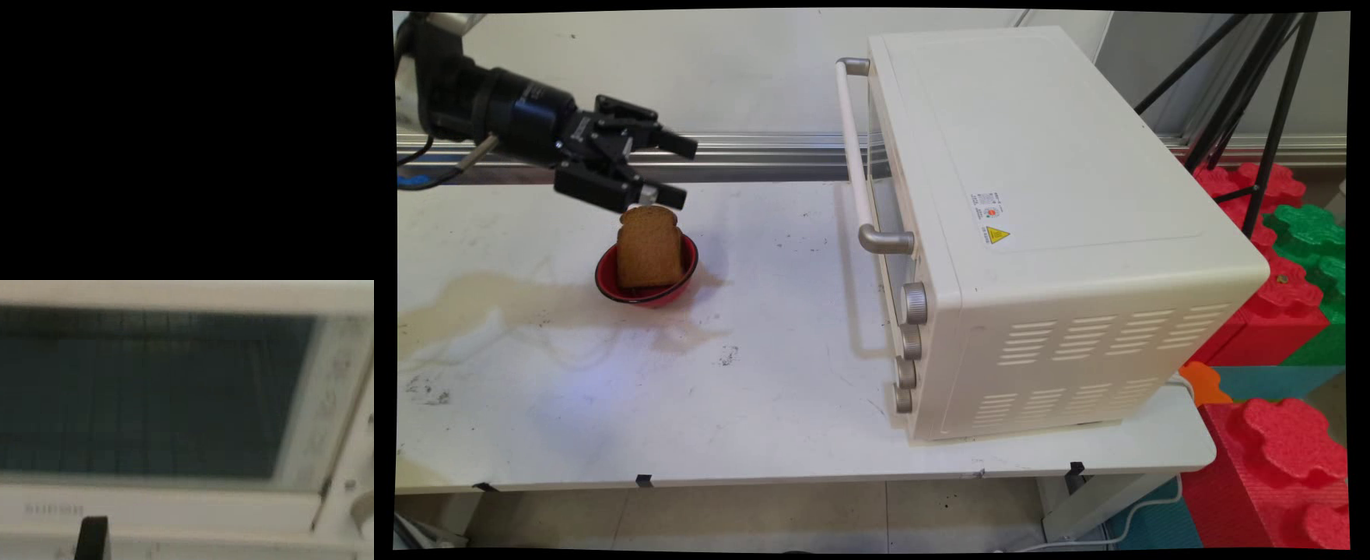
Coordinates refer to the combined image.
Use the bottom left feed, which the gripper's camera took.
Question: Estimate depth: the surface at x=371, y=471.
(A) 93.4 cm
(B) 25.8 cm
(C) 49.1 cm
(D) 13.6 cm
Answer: (C)

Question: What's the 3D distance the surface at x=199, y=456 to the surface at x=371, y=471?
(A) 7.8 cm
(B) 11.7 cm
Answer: (B)

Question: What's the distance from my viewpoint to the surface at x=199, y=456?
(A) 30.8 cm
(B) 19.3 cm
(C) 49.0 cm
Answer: (C)

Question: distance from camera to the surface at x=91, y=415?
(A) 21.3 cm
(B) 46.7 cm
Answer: (B)

